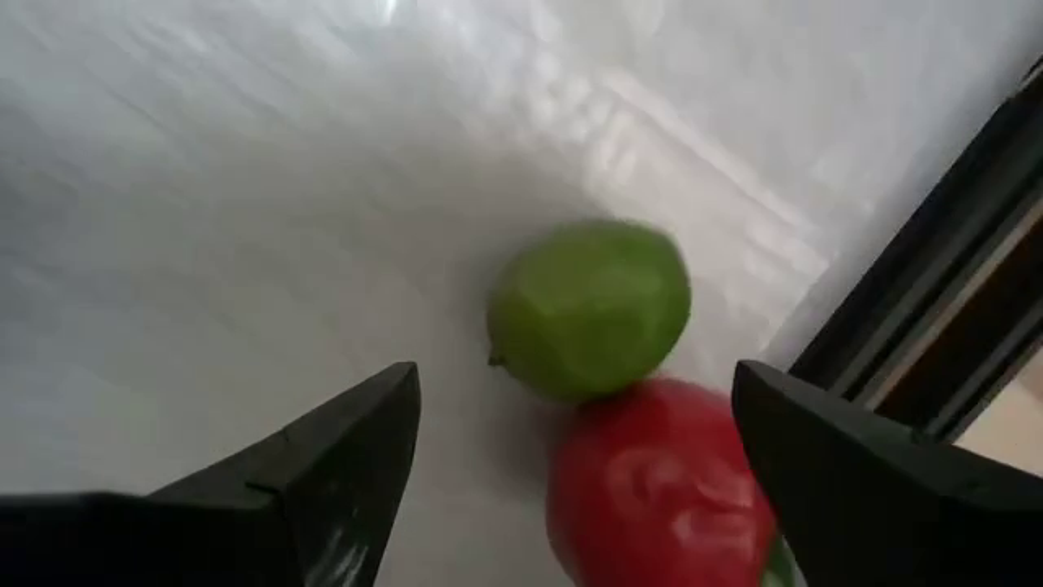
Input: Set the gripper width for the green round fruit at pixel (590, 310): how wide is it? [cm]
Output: 5.4 cm
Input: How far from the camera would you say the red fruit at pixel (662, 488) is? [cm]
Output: 12.6 cm
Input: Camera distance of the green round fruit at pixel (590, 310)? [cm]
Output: 13.0 cm
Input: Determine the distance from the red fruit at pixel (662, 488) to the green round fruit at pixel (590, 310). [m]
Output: 0.046 m
